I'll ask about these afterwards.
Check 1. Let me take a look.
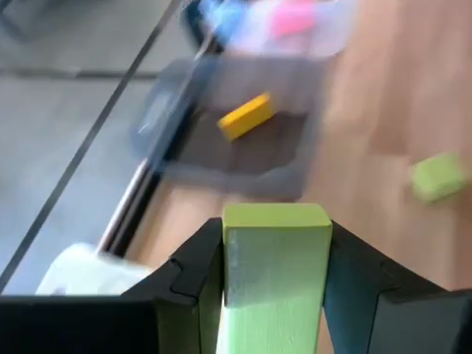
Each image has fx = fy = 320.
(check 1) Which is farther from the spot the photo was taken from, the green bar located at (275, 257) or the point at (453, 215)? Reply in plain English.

It's the point at (453, 215).

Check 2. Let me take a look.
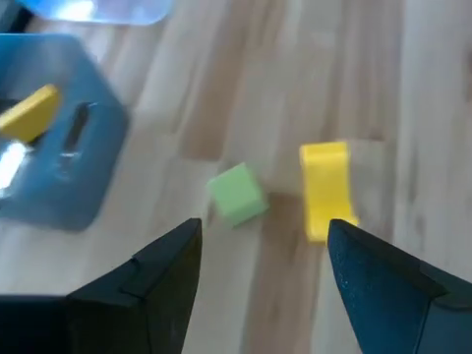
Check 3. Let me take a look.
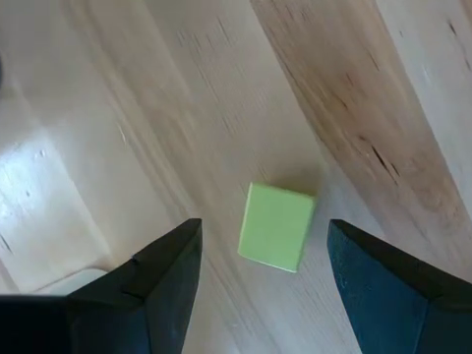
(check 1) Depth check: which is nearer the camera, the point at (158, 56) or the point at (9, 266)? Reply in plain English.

The point at (9, 266), by the look of it.

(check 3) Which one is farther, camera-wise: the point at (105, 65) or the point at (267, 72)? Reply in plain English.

I'd go with the point at (105, 65).

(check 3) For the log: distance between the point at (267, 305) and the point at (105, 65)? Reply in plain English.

Straight line: 15.2 cm.

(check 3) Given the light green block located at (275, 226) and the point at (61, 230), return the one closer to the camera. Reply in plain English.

The light green block located at (275, 226) sits closer.

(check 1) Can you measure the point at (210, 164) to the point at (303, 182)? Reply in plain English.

approx 12.6 cm

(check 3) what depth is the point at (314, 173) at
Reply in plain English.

Around 14.8 cm.

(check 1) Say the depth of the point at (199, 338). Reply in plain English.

Its depth is about 6.4 cm.

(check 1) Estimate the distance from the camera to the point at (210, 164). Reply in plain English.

Depth: 40.0 cm.

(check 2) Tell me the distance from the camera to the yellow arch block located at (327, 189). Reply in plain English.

21.8 cm.

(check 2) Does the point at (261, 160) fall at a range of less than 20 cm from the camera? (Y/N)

N

